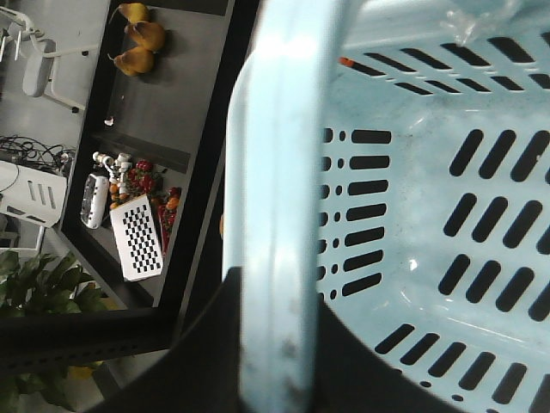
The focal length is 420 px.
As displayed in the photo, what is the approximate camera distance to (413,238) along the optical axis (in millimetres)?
301

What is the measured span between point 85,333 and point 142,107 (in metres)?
0.69

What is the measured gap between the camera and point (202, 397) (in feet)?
0.21

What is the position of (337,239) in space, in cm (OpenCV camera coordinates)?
(4.6, 3.2, 26.9)

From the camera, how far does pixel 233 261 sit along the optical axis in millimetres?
170

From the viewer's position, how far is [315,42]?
3.12 inches

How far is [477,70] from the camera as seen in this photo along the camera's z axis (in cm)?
20.4

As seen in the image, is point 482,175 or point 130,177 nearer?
point 482,175

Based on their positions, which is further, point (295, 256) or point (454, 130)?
point (454, 130)

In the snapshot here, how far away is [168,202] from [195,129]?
0.19 metres

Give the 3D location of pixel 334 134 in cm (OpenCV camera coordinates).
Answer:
(4.2, -3.3, 25.6)

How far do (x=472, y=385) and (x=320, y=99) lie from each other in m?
0.22

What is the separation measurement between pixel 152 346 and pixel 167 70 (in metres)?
0.72

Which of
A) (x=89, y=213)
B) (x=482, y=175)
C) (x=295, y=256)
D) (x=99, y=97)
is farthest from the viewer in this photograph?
(x=99, y=97)

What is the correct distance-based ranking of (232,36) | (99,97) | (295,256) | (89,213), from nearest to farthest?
(295,256), (232,36), (89,213), (99,97)

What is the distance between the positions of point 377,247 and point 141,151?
3.220ft

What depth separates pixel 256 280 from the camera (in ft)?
0.26

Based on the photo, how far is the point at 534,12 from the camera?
14.7 cm

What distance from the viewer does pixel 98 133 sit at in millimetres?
1393

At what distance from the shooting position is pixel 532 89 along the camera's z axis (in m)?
0.23

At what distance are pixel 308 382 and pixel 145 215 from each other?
1.07 m

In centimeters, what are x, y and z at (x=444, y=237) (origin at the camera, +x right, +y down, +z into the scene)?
(12.0, 3.2, 28.7)

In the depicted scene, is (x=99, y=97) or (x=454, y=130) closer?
(x=454, y=130)
